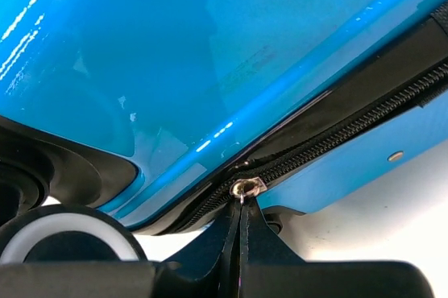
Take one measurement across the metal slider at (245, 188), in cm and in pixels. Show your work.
True span ≈ 1.5 cm
Opposite edges: (232, 196), (262, 180)
Span in the image = √((262 − 232)² + (196 − 180)²) = 34 px
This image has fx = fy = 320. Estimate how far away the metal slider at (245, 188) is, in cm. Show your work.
Distance from the camera = focal length × true span / span in the image = 320 × 1.5 / 34 = 14.1 cm
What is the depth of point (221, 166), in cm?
13.9
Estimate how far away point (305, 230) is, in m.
0.25
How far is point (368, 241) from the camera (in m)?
0.22
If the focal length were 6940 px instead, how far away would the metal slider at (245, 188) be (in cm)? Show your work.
Distance from the camera = focal length × true span / span in the image = 6940 × 1.5 / 34 = 306.2 cm
